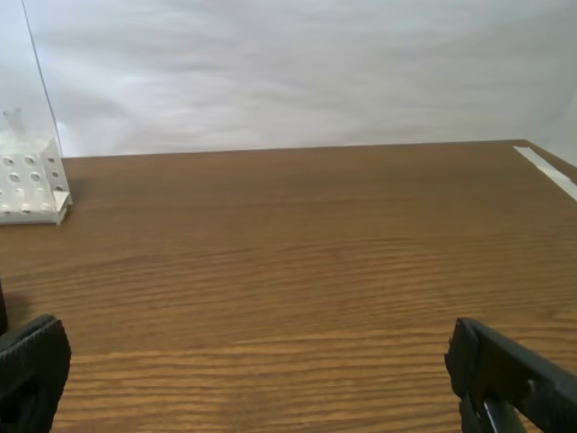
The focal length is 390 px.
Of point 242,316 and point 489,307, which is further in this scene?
point 489,307

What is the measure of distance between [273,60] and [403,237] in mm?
309

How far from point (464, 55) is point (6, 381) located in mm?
683

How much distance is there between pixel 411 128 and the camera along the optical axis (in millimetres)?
661

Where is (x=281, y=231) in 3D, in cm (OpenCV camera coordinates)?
(-0.8, 1.7, 44.2)

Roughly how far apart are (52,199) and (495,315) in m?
0.453

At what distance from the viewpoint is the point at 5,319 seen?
0.299 meters

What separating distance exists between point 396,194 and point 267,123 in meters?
0.224

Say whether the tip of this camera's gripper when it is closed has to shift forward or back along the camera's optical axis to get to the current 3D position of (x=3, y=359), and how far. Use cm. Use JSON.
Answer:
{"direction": "back", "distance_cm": 2.4}

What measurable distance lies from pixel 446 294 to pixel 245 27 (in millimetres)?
417

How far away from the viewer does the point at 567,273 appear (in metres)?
0.408

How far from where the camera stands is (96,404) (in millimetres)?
254

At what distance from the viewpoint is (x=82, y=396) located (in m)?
0.258

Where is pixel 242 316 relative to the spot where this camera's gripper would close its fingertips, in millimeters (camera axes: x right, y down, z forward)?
(-33, 55, 233)

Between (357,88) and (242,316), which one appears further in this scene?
(357,88)

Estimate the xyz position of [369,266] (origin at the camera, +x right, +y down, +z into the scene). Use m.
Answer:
(0.080, 0.050, 0.398)

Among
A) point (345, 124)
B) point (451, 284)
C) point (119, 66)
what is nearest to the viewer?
point (451, 284)

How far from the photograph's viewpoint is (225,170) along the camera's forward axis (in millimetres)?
564

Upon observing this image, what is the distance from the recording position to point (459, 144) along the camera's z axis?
2.240ft

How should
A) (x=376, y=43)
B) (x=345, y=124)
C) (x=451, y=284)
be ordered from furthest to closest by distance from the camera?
(x=345, y=124), (x=376, y=43), (x=451, y=284)

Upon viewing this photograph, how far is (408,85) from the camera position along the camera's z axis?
0.619 m

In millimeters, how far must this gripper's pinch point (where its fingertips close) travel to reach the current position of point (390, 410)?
212

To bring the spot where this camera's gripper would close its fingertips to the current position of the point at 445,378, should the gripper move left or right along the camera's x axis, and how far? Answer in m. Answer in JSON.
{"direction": "right", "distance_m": 0.121}

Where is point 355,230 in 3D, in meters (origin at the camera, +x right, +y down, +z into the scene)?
(0.074, 0.016, 0.450)

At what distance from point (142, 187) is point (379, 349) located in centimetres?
36.2

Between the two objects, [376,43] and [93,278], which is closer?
[93,278]

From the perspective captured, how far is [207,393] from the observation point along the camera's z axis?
0.879 ft
